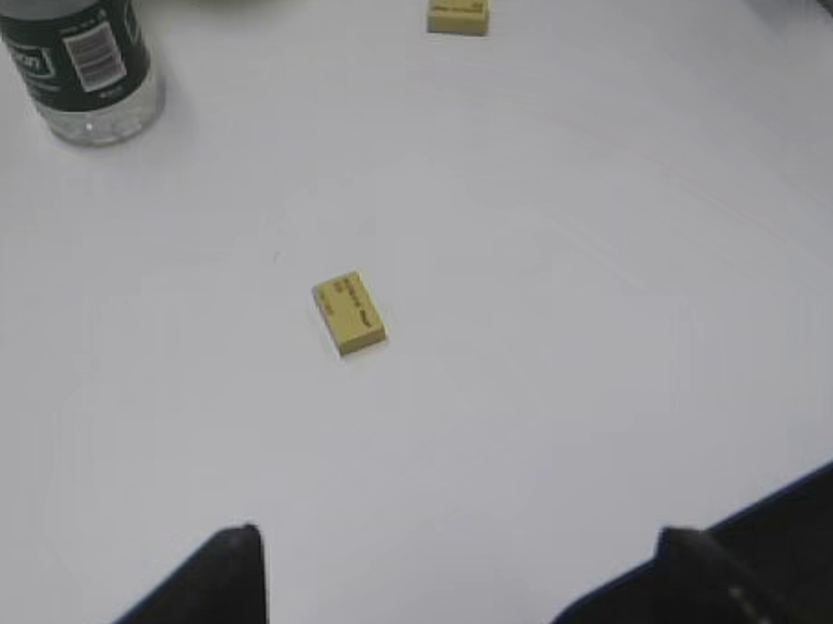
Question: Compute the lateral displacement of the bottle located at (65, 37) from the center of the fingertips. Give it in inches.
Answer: The side-to-side move that centers the gripper on the bottle located at (65, 37) is 6.3 inches left.

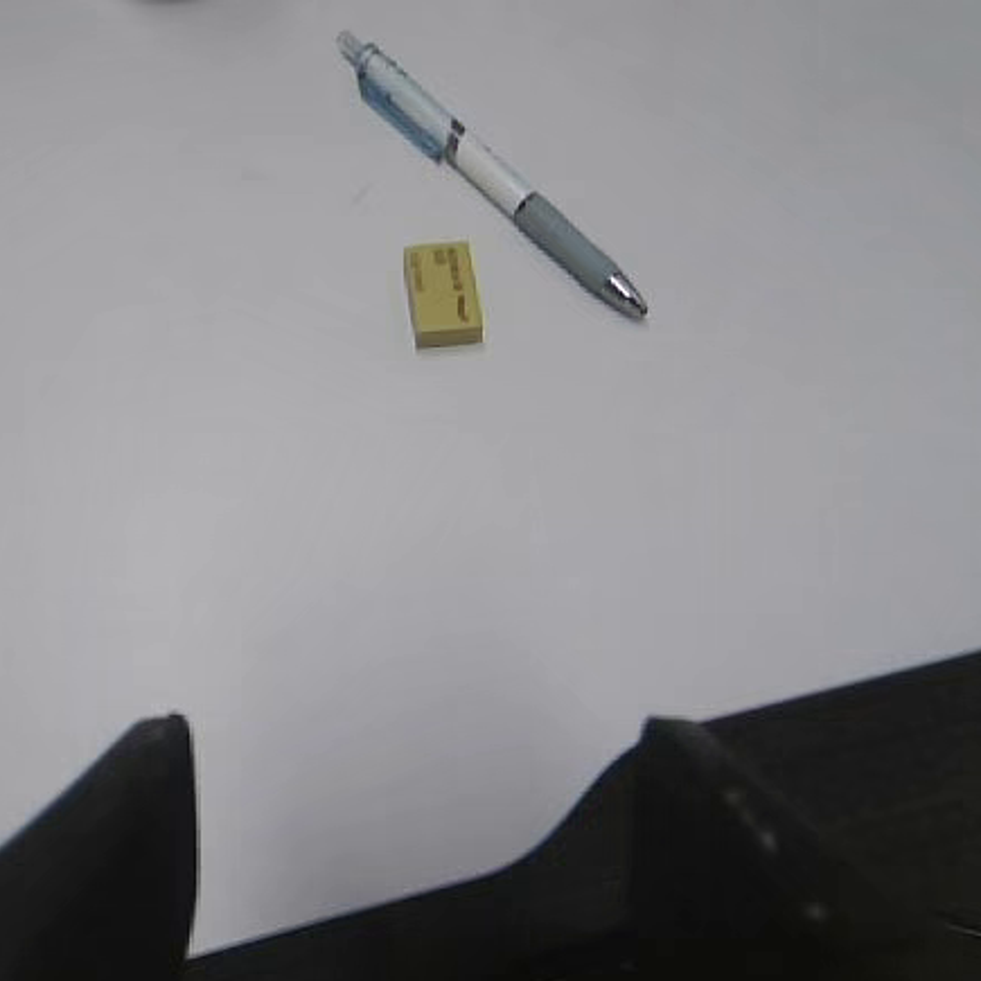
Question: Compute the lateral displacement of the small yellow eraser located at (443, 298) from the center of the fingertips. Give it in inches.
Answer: The side-to-side move that centers the gripper on the small yellow eraser located at (443, 298) is 0.6 inches right.

